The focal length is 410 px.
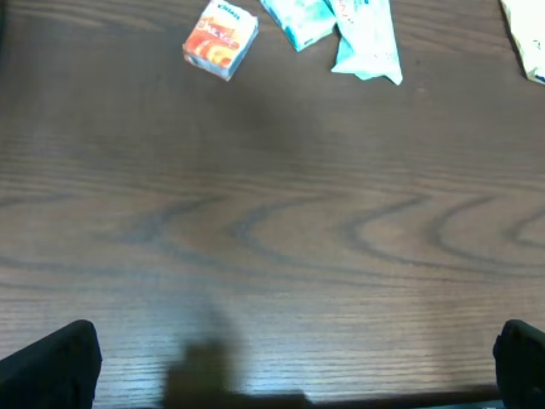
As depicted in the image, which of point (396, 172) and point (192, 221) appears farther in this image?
point (396, 172)

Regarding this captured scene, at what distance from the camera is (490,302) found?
1.412 ft

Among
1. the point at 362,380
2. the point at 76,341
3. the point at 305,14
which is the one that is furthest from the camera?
the point at 305,14

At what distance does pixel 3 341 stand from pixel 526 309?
0.517 meters

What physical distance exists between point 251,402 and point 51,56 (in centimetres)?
39.1

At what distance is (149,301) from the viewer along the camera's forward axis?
38.6 centimetres

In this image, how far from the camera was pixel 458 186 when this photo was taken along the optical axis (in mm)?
452

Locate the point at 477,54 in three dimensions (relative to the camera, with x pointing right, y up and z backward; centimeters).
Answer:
(25.4, 18.5, -49.1)

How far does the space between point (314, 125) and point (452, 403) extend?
1.048ft

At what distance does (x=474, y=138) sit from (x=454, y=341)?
0.231m

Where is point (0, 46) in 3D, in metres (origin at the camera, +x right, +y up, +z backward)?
(-0.269, 0.157, -0.414)

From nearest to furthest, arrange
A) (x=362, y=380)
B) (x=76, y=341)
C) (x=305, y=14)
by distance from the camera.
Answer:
(x=76, y=341) → (x=362, y=380) → (x=305, y=14)

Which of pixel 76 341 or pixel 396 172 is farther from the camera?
pixel 396 172

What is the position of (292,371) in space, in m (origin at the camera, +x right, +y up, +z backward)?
(0.019, -0.159, -0.390)

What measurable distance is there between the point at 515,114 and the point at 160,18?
16.83 inches

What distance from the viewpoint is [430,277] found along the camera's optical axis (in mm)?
427

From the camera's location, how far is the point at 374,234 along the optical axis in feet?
1.404

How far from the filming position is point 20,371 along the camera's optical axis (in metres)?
0.077

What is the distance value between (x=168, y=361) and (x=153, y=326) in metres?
0.035

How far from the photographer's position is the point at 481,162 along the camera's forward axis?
18.19 inches

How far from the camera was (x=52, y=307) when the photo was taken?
1.228ft

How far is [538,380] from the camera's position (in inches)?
2.87
